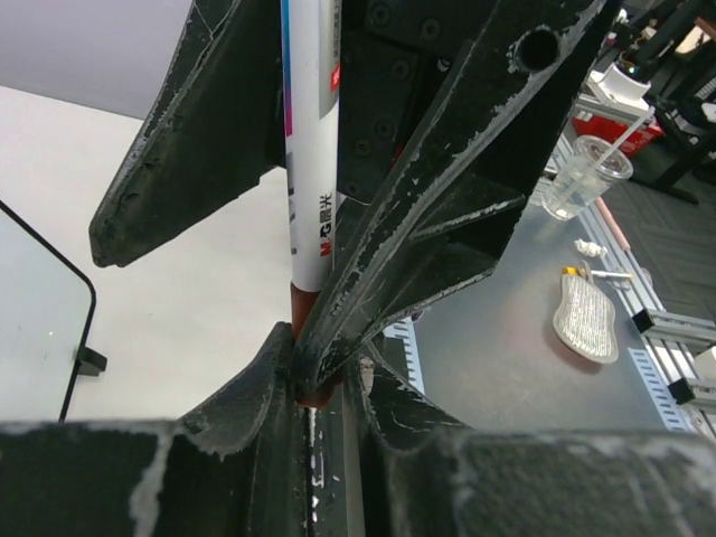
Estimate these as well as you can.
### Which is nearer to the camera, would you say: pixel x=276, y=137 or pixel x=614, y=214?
Pixel x=276, y=137.

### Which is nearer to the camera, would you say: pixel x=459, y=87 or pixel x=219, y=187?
Pixel x=459, y=87.

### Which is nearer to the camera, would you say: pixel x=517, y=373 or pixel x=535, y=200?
Pixel x=517, y=373.

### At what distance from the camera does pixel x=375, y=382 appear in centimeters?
9.4 cm.

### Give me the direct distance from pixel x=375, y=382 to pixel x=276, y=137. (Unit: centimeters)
8.9 cm.

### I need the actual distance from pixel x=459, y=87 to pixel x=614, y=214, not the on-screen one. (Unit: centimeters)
307.2 cm.

